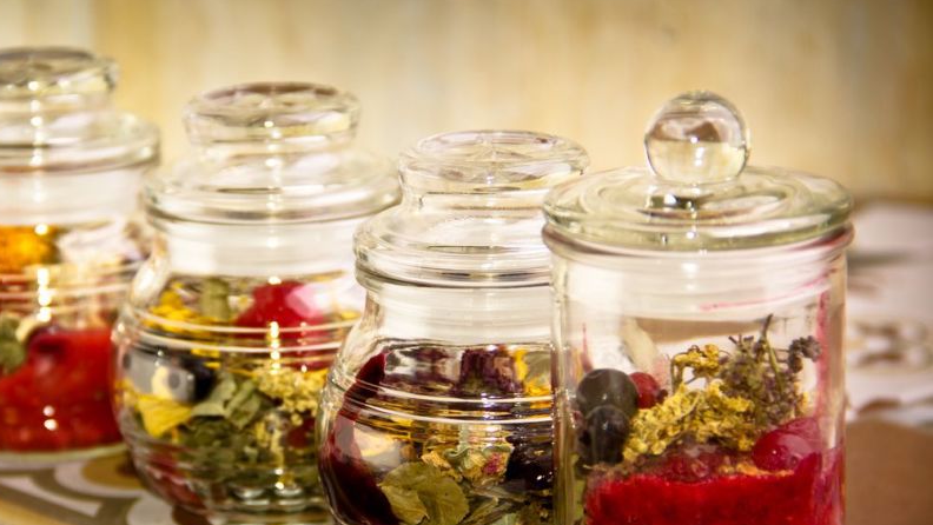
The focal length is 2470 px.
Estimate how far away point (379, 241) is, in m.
0.650
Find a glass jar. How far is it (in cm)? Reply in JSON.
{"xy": [701, 418], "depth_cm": 58.2}
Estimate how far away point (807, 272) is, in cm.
59.0
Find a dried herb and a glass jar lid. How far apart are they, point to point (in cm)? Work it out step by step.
Dried herb: pixel (725, 396), depth ~ 58.2 cm
Glass jar lid: pixel (697, 191), depth ~ 59.3 cm
Difference in the image plane ~ 4.9 cm
Depth difference = 59.3 - 58.2 = 1.1 cm
Distance = sqrt(difference in the image plane**2 + depth difference**2) = sqrt(4.9**2 + 1.1**2) = 5.0 cm
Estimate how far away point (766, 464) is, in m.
0.584
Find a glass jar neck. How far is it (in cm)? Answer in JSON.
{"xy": [37, 197], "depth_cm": 78.1}
